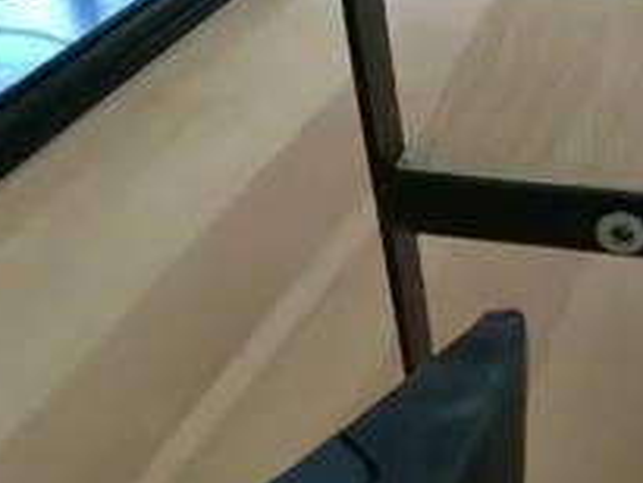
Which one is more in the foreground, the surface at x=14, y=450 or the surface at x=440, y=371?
surface at x=440, y=371
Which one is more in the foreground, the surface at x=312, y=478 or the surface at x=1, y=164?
surface at x=312, y=478
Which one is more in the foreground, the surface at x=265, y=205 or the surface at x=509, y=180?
surface at x=509, y=180
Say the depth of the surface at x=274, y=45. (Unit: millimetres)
515
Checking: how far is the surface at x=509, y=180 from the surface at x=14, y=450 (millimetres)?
232
